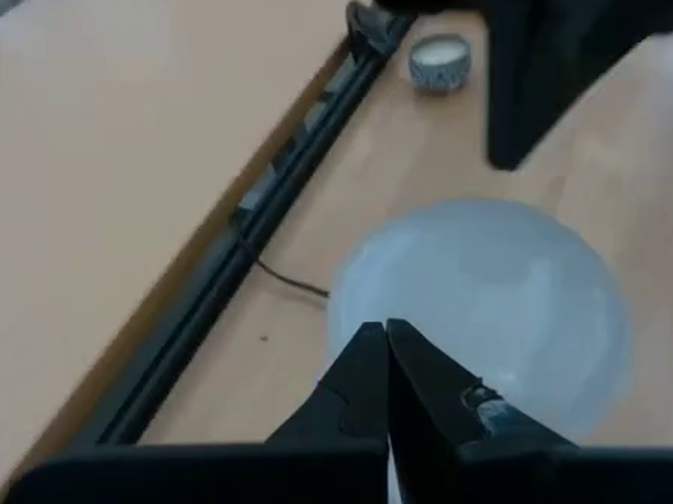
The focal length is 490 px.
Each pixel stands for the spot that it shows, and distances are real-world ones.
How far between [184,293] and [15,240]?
7.86 inches

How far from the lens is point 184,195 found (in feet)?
1.426

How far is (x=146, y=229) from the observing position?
16.38 inches

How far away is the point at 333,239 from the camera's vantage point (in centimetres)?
40.9

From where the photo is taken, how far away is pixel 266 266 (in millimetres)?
395

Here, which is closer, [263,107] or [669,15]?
[669,15]

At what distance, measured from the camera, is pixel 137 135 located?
52.1 centimetres

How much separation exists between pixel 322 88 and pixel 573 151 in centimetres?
25.5

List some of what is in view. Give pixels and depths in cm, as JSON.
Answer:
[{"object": "black frame rail", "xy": [233, 270], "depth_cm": 39.3}, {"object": "small cream puck", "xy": [439, 61], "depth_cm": 48.6}]

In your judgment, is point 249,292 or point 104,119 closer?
point 249,292

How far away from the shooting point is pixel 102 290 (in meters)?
0.384

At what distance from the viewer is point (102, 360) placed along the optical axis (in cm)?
35.3

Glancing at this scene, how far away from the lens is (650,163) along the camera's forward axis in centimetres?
38.6

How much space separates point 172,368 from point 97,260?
0.396 ft

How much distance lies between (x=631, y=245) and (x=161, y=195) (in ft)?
1.248

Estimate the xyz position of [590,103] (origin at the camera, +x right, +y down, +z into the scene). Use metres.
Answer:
(0.232, -0.136, 0.447)

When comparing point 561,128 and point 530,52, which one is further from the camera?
point 561,128

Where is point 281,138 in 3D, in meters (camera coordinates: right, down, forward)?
(-0.053, -0.109, 0.475)
